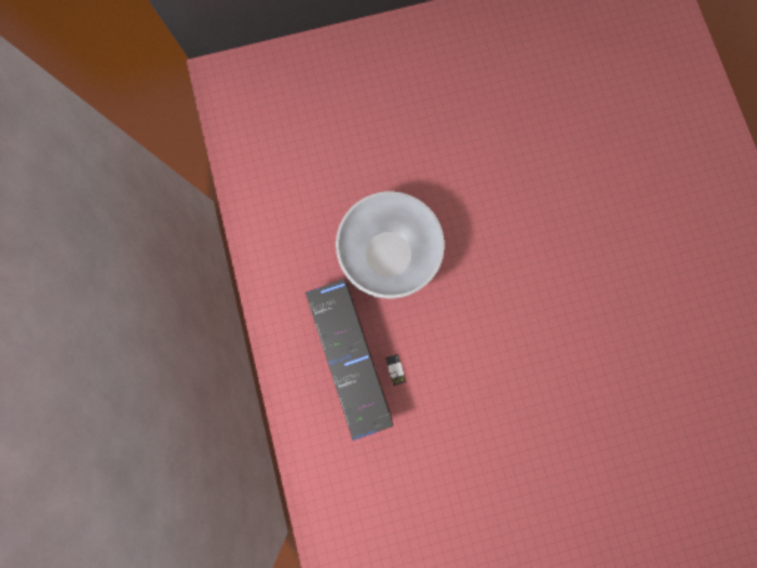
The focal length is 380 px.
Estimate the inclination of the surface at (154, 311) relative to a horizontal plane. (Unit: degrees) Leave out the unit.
90
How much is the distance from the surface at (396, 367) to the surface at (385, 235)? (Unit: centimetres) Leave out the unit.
23.2
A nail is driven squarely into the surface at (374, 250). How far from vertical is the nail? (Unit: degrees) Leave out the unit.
1
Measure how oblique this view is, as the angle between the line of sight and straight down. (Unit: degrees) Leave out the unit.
7
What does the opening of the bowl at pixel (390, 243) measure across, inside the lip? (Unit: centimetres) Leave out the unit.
16.1
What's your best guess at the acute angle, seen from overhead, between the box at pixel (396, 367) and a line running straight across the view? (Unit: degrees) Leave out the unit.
74
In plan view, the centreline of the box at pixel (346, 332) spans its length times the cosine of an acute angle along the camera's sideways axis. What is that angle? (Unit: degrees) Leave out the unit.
71
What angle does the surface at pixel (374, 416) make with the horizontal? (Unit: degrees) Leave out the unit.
0
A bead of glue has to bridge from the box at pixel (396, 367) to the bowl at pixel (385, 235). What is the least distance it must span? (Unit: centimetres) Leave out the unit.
10.6
